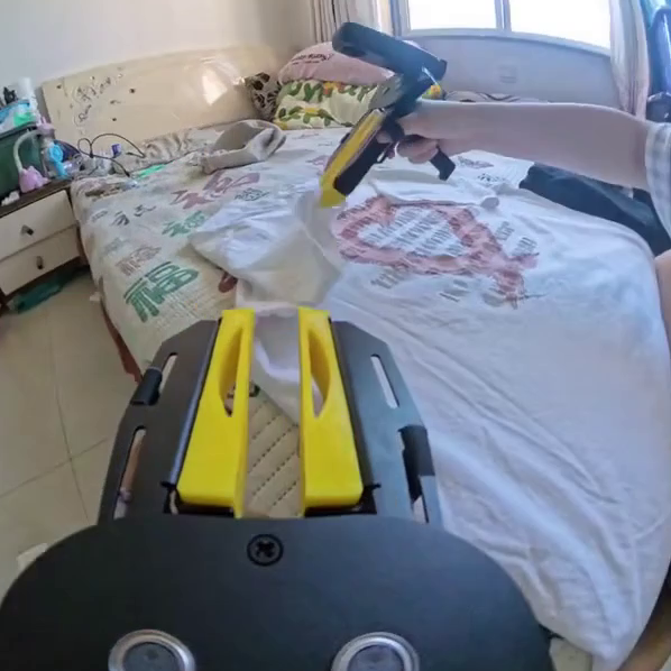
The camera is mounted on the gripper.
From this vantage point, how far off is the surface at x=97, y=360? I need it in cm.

94.9cm

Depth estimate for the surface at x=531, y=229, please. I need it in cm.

47.4cm

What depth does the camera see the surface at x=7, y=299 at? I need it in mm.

1075mm

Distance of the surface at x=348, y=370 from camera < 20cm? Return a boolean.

true

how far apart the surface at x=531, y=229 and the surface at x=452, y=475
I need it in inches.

18.3in

